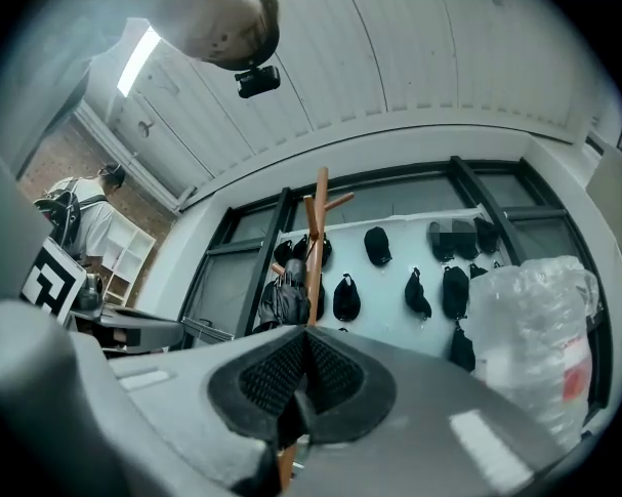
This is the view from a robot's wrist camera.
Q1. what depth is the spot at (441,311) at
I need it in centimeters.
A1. 61.5 cm

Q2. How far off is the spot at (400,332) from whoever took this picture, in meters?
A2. 0.648 m

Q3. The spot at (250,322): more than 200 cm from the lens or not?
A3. no

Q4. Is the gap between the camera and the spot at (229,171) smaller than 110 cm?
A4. no

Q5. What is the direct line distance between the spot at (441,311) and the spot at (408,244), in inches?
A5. 16.7 in

